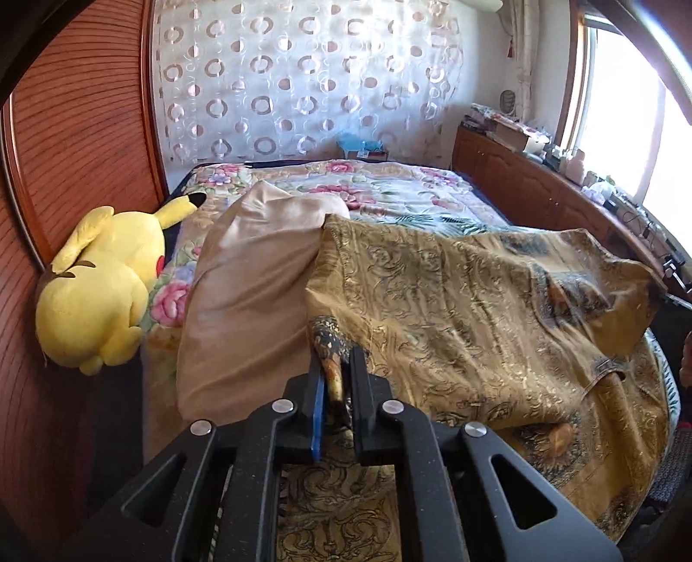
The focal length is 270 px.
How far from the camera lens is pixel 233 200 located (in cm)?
91.8

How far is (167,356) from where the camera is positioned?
395mm

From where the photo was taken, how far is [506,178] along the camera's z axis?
144.9 cm

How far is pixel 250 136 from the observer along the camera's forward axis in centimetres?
159.4

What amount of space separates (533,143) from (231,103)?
2.05 meters

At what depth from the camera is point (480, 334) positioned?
6.82 inches

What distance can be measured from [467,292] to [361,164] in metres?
1.23

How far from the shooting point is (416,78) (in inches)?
56.77

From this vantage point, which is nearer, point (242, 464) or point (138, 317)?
point (242, 464)

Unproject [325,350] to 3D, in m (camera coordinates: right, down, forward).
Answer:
(-0.006, 0.025, 0.107)

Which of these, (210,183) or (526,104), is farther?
(526,104)

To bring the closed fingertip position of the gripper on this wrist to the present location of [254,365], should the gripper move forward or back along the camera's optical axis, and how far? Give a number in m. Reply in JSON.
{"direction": "forward", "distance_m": 0.027}

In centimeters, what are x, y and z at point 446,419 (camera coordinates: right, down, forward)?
(5.7, 6.8, 12.2)

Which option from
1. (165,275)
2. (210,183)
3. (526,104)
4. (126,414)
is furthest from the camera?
(526,104)

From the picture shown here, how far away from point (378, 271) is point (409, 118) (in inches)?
80.26

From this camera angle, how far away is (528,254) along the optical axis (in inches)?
12.11

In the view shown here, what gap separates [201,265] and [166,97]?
194.0cm

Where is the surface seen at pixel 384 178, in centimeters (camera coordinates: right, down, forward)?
(21.5, -53.4, 118.2)

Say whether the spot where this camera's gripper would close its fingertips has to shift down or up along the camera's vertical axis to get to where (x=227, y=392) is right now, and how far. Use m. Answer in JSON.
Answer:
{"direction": "down", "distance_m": 0.028}

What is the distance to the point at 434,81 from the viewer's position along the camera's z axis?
1.46 meters

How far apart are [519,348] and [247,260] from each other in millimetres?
238

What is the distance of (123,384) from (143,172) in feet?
2.62

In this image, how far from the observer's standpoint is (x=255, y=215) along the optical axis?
0.27 metres

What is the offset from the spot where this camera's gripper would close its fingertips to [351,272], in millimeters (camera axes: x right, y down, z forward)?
(9, -48, 56)

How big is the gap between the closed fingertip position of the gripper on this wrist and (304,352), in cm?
4.1

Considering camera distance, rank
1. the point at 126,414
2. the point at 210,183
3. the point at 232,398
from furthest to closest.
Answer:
the point at 210,183 → the point at 126,414 → the point at 232,398

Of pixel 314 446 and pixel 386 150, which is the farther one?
pixel 386 150
